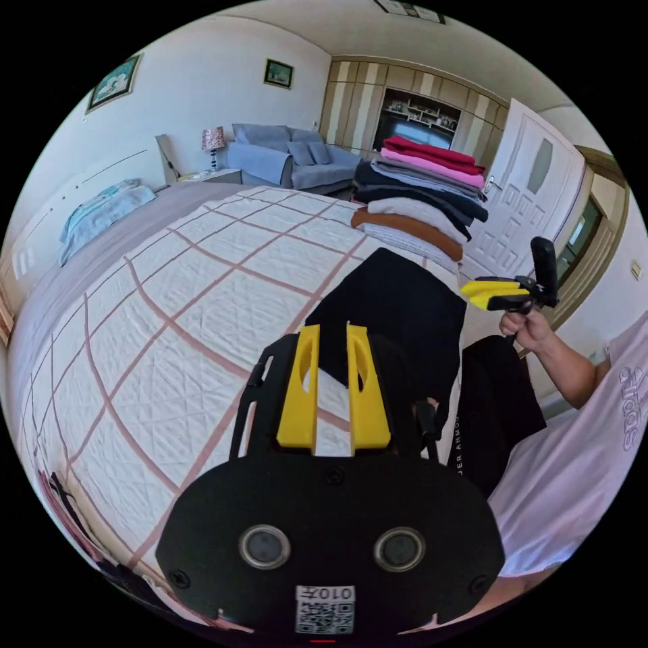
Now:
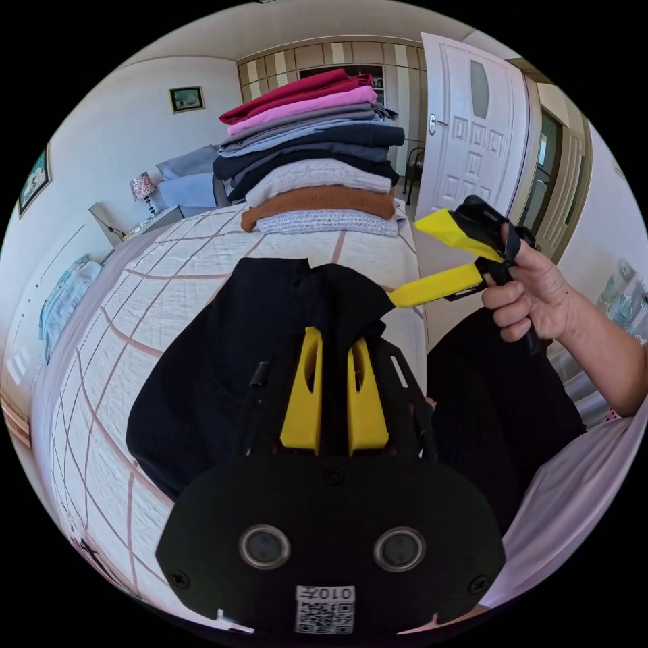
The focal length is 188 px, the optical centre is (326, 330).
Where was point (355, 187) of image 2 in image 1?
[445, 234]
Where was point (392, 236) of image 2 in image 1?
[454, 273]
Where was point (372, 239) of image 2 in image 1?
[442, 271]
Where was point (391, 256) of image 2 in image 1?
[452, 286]
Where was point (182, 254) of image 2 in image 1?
[285, 218]
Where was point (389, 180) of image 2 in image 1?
[466, 238]
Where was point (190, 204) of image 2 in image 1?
[253, 173]
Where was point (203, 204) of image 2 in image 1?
[268, 179]
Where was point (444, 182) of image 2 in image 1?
[480, 237]
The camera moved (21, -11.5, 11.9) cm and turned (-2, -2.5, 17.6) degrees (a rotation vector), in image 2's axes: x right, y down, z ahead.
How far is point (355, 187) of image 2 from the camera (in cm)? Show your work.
Same point in image 1: (445, 234)
Lens distortion: too large to triangulate
Depth by eye ≈ 31.4 cm
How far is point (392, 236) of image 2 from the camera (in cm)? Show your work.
Same point in image 1: (454, 273)
Lens distortion: too large to triangulate
Depth by eye ≈ 37.3 cm
